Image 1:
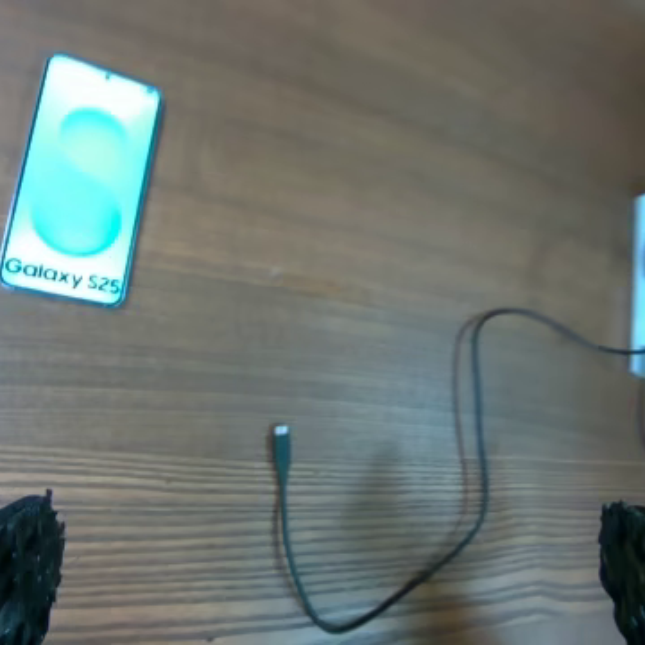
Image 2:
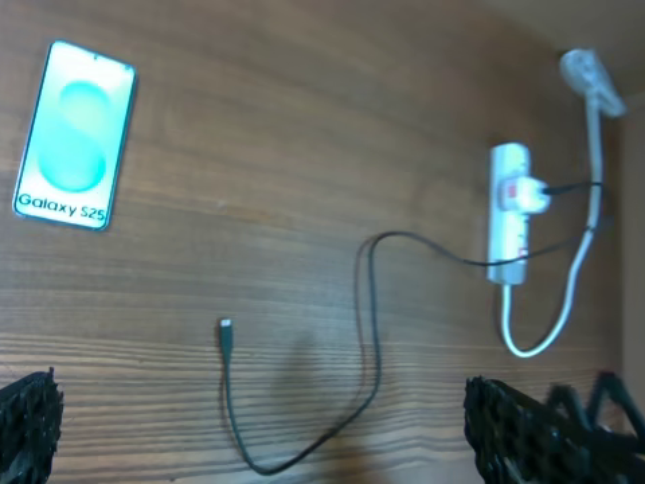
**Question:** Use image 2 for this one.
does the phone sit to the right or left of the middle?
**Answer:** left

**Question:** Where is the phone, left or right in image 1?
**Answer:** left

